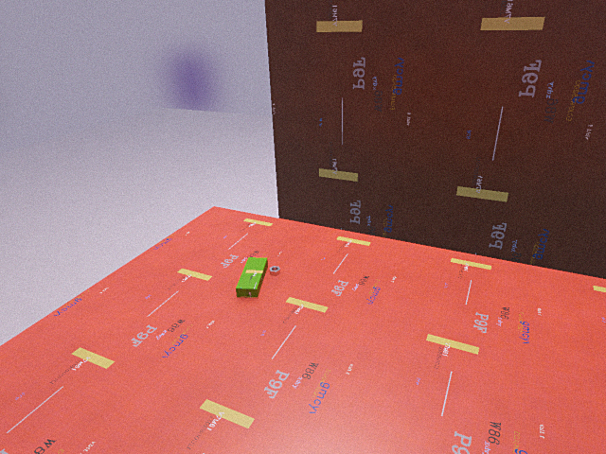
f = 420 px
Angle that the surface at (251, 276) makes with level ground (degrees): 0
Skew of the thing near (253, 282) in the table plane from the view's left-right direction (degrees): 84
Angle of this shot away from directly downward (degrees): 62
